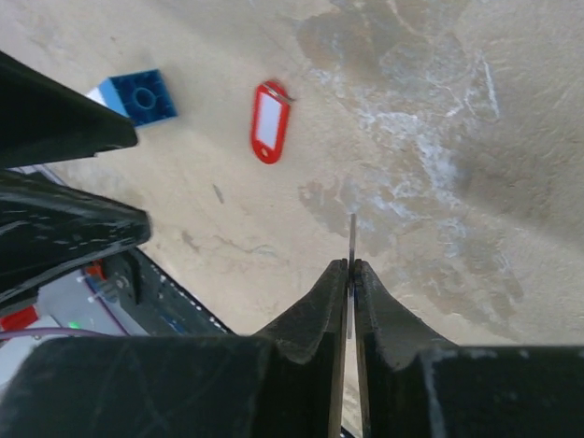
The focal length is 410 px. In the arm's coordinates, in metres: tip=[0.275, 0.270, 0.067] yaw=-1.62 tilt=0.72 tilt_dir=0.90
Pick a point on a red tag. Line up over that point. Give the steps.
Red tag: pixel (273, 102)
Spot straight below the gripper: (421, 231)
Offset right in the image ≈ -0.084 m
Offset up in the image ≈ 0.054 m
Image right, in the arm's axes = (cos(yaw), sin(yaw)) = (cos(-1.62), sin(-1.62)) = (-0.049, -0.999)
Image up, in the arm's axes = (-sin(yaw), cos(yaw)) = (0.999, -0.049)
Move = offset right · image right + offset up · image up = -0.084 · (-0.049, -0.999) + 0.054 · (0.999, -0.049) = (0.058, 0.081) m
Target = tip + move = (0.275, 0.270) + (0.058, 0.081) = (0.333, 0.351) m
Distance to move = √(0.058² + 0.081²) = 0.100 m
Already lined up (within 0.02 m)? 0.100 ≥ 0.02, so no
